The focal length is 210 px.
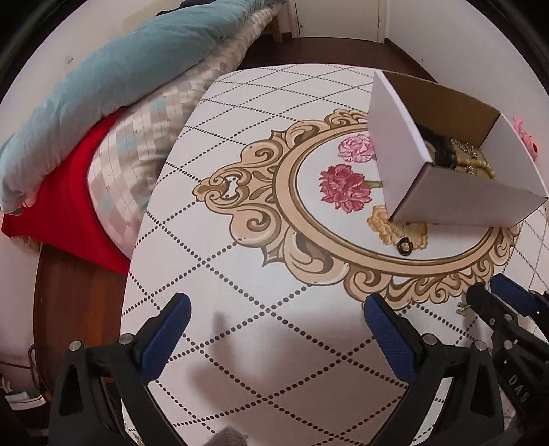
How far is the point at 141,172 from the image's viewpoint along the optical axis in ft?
0.73

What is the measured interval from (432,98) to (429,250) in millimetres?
150

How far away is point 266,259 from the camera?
0.15 m

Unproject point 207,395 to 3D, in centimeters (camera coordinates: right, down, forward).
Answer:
(-5.1, 12.1, 11.7)

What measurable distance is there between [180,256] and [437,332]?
214 mm

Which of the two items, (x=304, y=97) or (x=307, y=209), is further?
(x=304, y=97)

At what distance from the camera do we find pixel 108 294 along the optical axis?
651 mm

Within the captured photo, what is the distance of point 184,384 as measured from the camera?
0.12 metres

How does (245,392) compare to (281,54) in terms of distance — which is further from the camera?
(281,54)

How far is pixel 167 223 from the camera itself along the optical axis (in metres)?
0.18

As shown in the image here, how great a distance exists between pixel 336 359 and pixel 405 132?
152mm

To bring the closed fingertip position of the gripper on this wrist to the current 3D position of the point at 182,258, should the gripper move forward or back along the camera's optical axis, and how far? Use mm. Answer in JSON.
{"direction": "forward", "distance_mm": 31}

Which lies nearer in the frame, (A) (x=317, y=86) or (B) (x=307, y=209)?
(B) (x=307, y=209)

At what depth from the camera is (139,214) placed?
0.22 m

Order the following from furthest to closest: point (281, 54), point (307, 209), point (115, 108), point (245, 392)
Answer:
point (281, 54)
point (115, 108)
point (307, 209)
point (245, 392)

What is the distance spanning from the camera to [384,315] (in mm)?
84

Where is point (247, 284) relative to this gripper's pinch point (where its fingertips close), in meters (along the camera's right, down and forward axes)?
(-0.020, 0.002, 0.016)

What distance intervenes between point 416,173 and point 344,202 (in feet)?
0.23

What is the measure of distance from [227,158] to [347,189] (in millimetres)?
117

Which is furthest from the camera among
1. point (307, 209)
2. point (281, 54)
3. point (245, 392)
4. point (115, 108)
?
point (281, 54)

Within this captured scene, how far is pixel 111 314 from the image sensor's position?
2.028 feet

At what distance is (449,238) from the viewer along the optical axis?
13.3 centimetres

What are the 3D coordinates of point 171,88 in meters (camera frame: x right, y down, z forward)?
(-0.182, -0.250, 0.267)

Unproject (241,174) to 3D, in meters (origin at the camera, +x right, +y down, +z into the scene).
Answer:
(-0.032, -0.053, 0.185)

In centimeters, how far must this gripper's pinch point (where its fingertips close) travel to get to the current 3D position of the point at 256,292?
2.0

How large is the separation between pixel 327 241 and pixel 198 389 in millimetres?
151

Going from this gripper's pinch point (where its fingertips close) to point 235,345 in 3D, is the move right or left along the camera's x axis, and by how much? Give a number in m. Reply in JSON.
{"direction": "left", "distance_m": 0.028}
